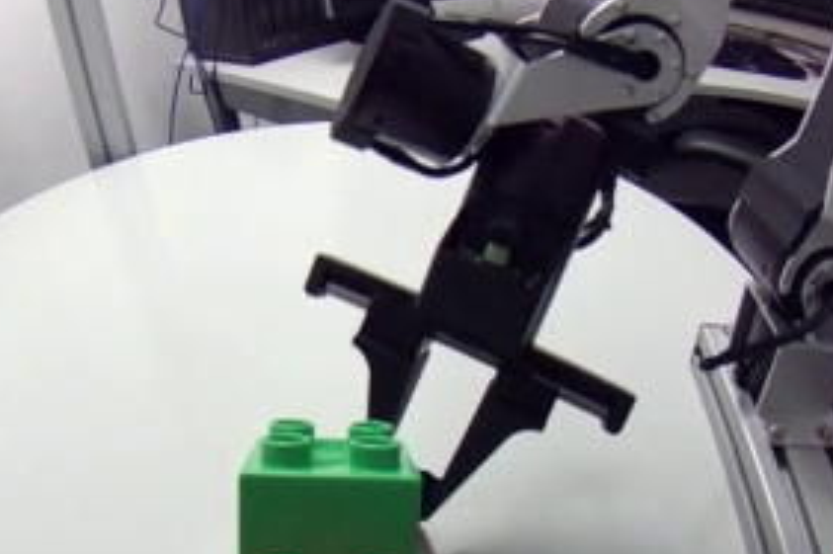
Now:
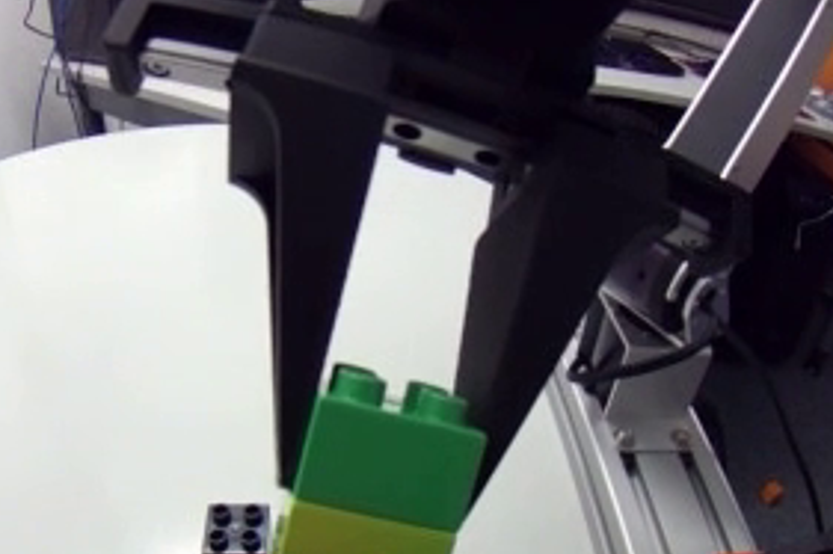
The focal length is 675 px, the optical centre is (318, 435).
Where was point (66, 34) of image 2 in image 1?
[199, 33]
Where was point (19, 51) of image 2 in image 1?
[153, 49]
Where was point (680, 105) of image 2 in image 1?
[801, 108]
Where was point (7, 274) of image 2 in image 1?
[161, 260]
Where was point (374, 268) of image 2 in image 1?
hidden
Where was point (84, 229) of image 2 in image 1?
[236, 219]
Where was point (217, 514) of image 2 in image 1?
hidden
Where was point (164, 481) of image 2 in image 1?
hidden
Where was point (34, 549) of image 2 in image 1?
[199, 522]
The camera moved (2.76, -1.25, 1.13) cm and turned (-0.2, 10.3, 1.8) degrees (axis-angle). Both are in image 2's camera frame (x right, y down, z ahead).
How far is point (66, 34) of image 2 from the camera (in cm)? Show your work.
Same point in image 1: (199, 33)
Lens distortion: too large to triangulate
Depth ≈ 112.3 cm
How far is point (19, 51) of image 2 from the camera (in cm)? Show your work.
Same point in image 1: (153, 49)
Lens distortion: too large to triangulate
Depth ≈ 119.4 cm
